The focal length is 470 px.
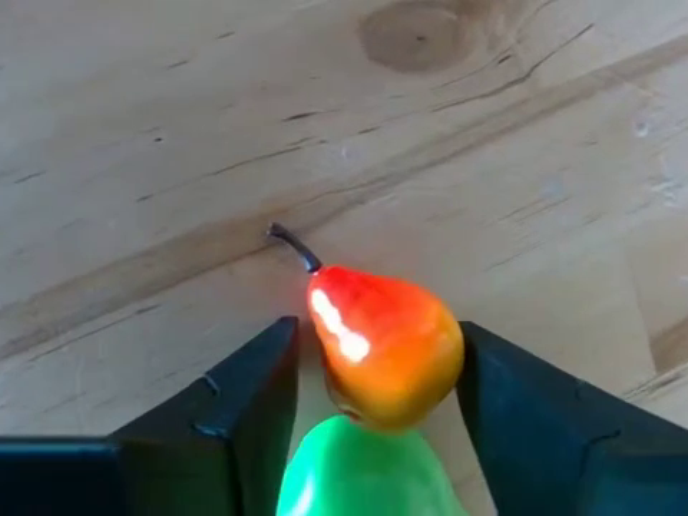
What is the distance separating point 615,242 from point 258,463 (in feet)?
0.35

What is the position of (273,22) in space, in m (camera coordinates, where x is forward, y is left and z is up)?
(0.096, 0.015, 0.049)

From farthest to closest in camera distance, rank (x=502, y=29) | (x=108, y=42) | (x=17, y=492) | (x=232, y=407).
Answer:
(x=502, y=29)
(x=108, y=42)
(x=232, y=407)
(x=17, y=492)

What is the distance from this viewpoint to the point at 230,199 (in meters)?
0.10

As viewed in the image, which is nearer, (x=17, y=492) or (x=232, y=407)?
(x=17, y=492)

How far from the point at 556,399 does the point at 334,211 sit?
0.191 feet

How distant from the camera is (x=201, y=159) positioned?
0.315ft

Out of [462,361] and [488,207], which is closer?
[462,361]

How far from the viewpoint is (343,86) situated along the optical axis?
0.10m

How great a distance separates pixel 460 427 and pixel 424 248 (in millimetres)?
48

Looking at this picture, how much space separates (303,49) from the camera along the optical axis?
3.88 inches

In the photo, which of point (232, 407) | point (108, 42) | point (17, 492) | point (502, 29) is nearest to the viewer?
point (17, 492)

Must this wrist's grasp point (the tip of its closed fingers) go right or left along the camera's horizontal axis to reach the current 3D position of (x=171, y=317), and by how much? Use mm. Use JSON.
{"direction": "left", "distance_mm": 44}

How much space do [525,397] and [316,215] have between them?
56 mm

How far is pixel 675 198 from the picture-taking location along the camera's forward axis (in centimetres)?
12.7

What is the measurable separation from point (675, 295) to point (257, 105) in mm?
124

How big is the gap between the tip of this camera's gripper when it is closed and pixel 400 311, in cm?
2.3

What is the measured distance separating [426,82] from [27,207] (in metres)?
0.09

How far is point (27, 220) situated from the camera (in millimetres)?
89

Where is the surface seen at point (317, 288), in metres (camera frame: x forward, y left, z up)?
(0.099, 0.006, -0.007)

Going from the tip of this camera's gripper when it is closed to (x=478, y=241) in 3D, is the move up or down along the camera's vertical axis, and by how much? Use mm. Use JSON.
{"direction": "up", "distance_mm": 24}

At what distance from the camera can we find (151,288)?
0.10 metres

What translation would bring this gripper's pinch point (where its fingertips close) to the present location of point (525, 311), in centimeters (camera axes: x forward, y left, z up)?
(1.0, -4.0, 0.6)

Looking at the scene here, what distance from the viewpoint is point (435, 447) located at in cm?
11.8

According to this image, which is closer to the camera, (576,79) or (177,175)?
(177,175)

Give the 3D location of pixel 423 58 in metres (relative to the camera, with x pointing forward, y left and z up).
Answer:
(0.105, -0.018, 0.045)

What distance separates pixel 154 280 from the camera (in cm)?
9.6
